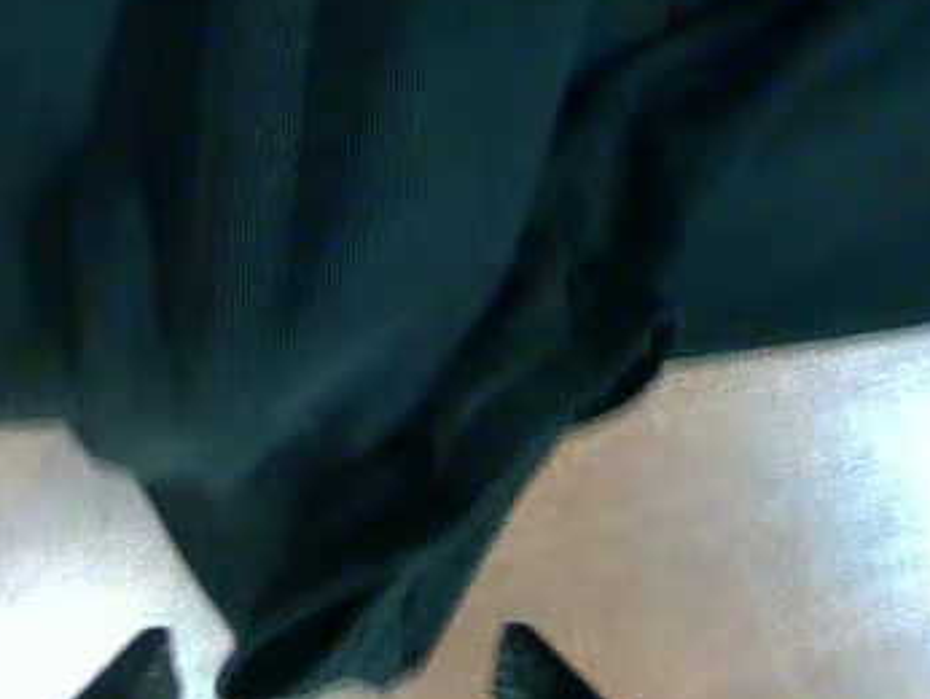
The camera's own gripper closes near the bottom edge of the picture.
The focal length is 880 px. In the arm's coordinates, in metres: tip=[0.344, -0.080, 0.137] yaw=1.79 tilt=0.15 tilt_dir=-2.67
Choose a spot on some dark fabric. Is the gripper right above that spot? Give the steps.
Dark fabric: at (283, 162)
Spot straight below the gripper: (362, 319)
Gap right in the picture ≈ -0.014 m
Gap up in the picture ≈ 0.046 m
Picture right, in the arm's axes = (cos(yaw), sin(yaw)) = (cos(1.79), sin(1.79)) = (-0.217, 0.976)
Picture up, in the arm's axes = (-sin(yaw), cos(yaw)) = (-0.976, -0.217)
Move = gap right * picture right + gap up * picture up = -0.014 * (-0.217, 0.976) + 0.046 * (-0.976, -0.217) = (-0.042, -0.024) m
Goal = tip + move = (0.344, -0.080) + (-0.042, -0.024) = (0.302, -0.104) m
Length of the move = sqrt((-0.042)^2 + (-0.024)^2) = 0.048 m
Lined up (within 0.02 m)? 0.048 >= 0.02, so no
